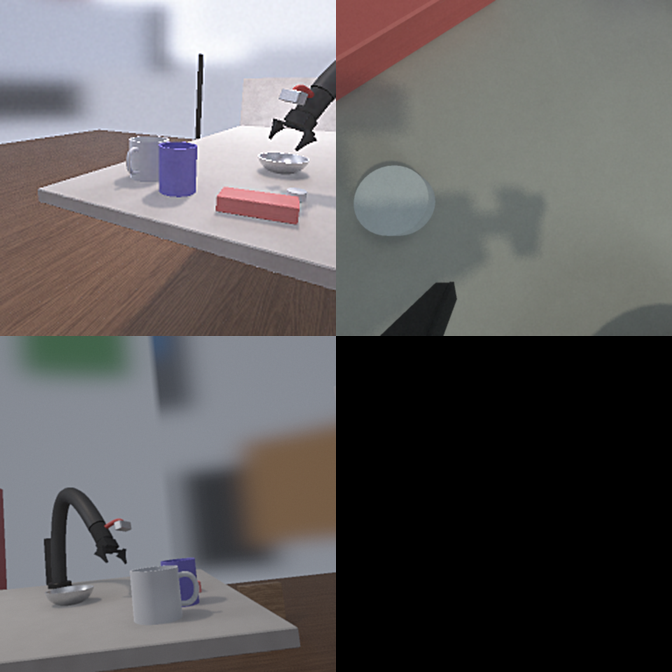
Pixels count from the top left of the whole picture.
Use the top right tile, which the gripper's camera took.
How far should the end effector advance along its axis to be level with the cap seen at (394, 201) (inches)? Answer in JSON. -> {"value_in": 3}
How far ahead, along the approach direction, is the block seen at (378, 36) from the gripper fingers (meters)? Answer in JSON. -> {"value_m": 0.11}
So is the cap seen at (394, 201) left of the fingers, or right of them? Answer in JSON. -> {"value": "left"}
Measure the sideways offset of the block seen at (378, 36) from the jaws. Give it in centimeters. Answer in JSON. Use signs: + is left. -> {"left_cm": 10}
